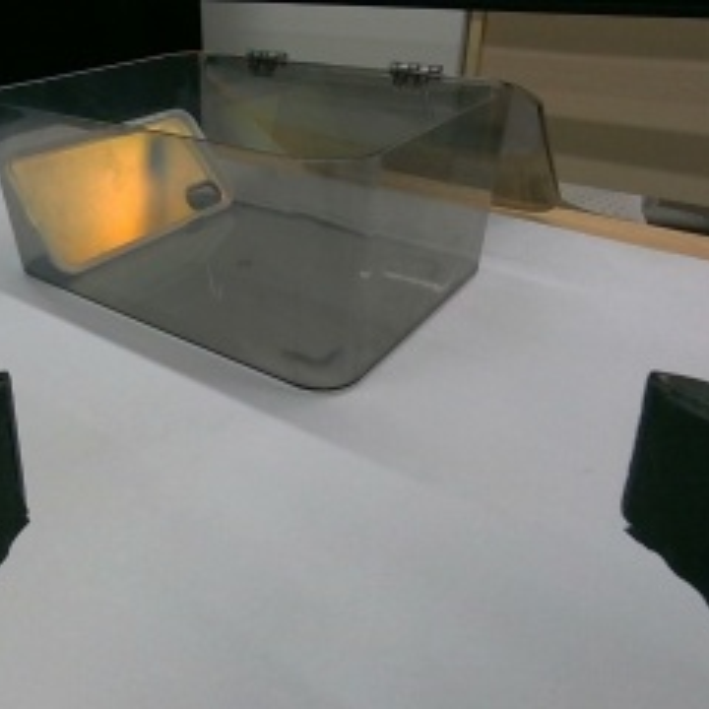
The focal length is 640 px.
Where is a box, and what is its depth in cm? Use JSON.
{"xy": [249, 193], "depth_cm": 23.7}
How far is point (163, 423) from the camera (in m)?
0.256
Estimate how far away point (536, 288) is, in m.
0.346
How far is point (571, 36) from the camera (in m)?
1.248
